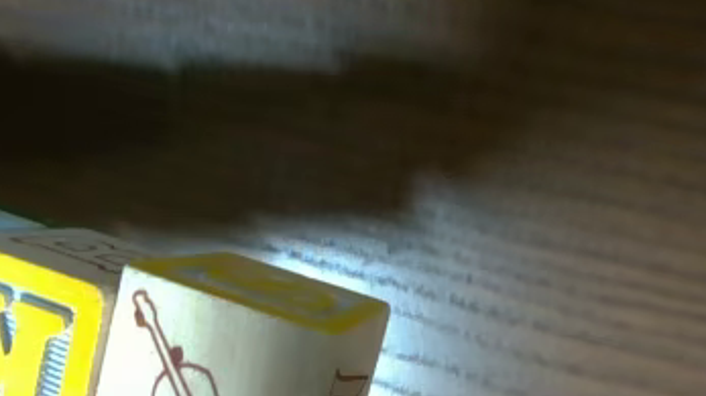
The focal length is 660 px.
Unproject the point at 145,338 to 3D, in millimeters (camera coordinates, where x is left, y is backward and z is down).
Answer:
(27, -86, 19)

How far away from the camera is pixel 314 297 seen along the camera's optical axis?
3.83 inches

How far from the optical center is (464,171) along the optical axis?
0.412 feet

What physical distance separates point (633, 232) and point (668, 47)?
3.4cm

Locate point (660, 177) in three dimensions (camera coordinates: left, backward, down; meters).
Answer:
(-0.056, -0.121, -0.004)

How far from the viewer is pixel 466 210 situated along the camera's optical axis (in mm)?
128

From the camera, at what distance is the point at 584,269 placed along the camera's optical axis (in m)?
0.129

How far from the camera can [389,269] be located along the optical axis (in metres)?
0.134

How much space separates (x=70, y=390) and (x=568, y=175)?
91 millimetres

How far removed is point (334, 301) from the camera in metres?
0.099

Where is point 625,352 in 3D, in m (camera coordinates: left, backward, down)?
(-0.056, -0.133, 0.032)

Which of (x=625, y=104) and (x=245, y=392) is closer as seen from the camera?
(x=245, y=392)

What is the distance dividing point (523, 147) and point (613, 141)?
0.62 inches

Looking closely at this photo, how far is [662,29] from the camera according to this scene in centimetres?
11.3

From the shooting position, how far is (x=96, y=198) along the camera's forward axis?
0.137 metres

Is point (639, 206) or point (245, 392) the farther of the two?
point (639, 206)

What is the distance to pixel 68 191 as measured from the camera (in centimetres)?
13.8

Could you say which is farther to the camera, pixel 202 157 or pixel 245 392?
pixel 202 157

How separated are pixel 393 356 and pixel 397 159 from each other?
4.4 cm

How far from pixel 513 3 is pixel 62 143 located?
9.2cm

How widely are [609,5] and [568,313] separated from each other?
0.059m
